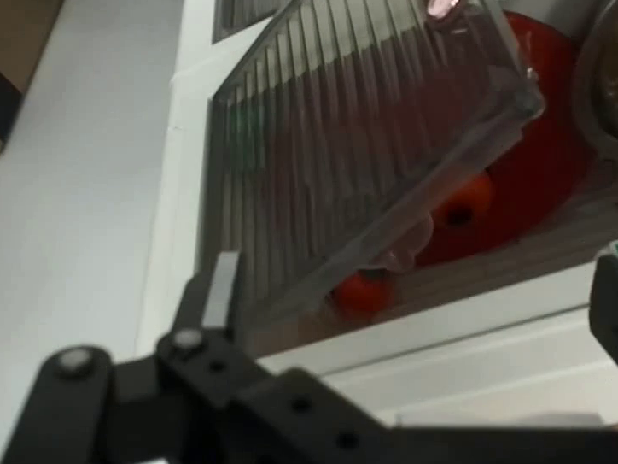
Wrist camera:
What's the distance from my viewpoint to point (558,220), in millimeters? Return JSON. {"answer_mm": 552}
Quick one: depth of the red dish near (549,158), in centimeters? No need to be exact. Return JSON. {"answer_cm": 51}
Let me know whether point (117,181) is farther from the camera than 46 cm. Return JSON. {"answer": true}
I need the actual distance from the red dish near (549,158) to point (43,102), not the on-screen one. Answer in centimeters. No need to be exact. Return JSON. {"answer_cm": 112}
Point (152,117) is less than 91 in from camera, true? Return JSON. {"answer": true}
